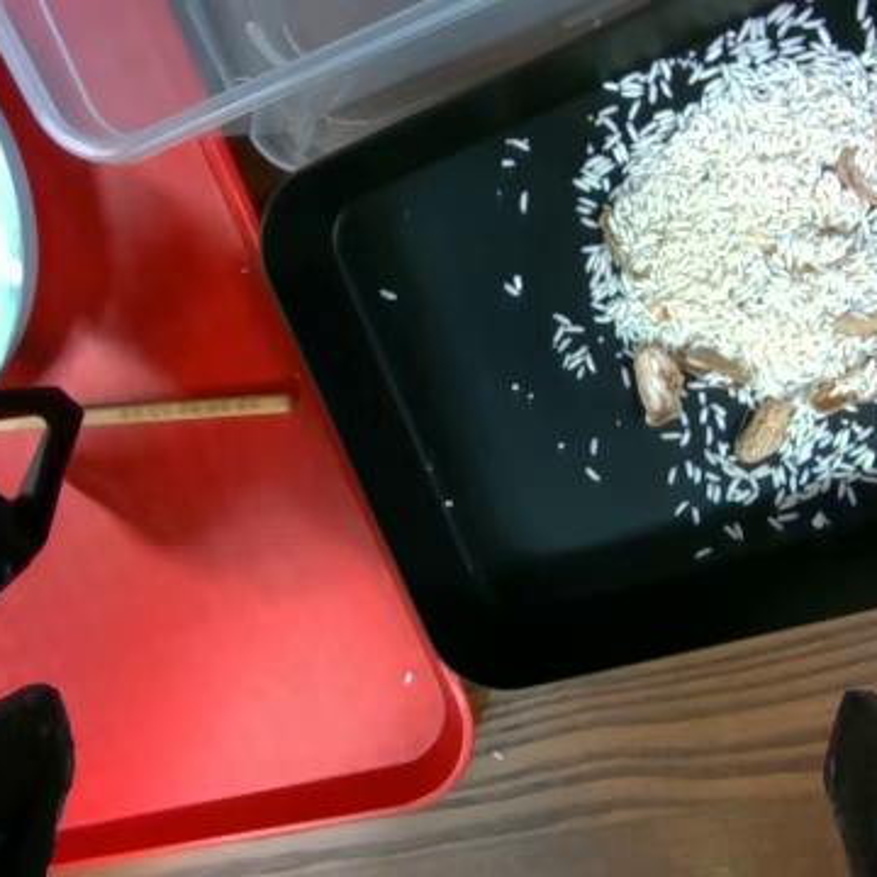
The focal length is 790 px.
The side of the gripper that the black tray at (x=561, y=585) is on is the right.
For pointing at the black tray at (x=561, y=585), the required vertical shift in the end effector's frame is down.
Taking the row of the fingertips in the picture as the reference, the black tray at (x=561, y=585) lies above it.
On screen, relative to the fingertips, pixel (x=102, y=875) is lower.
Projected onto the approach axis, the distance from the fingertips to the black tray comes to 7.0 inches.
